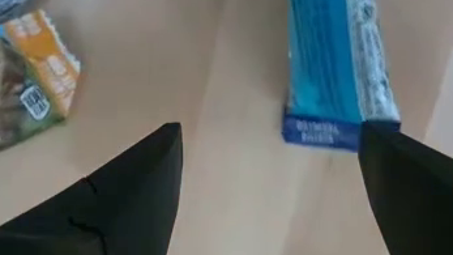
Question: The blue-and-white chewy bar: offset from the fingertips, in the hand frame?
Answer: Right by 2 centimetres, up by 0 centimetres, forward by 3 centimetres.

